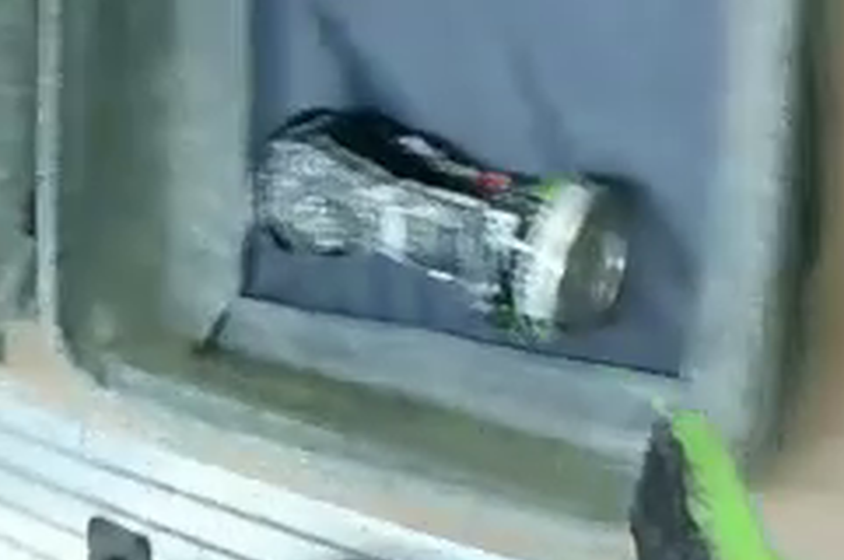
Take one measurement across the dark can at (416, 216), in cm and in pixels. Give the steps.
Actual size ≈ 14.3 cm
Edge pixels: (257, 171), (624, 276)
Size in pixels = sqrt((624 - 257)^2 + (276 - 171)^2) = 382 px
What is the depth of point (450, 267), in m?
0.431
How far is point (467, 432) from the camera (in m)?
0.457
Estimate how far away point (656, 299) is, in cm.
42.9
